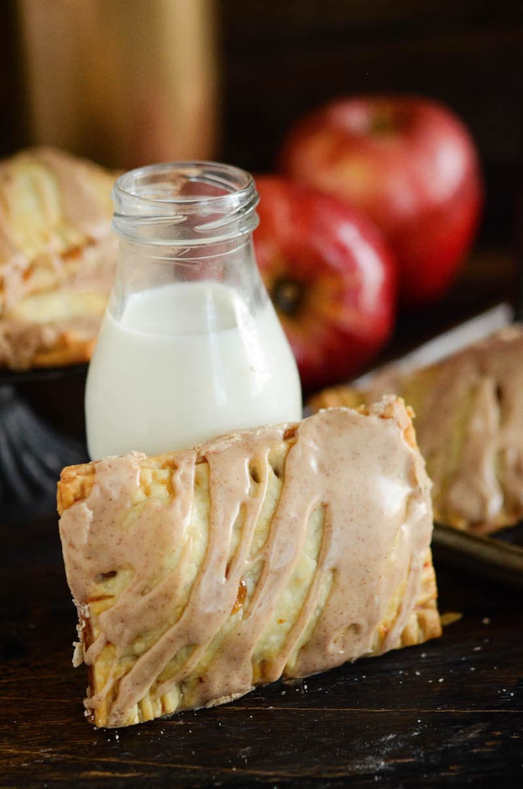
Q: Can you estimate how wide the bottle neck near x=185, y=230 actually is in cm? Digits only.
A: 4.2
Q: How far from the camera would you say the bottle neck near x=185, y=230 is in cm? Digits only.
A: 47.8
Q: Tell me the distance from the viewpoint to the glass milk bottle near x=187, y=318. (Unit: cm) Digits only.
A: 48.0
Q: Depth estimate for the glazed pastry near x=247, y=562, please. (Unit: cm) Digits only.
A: 46.1
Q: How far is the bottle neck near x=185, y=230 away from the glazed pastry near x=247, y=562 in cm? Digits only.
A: 10.1
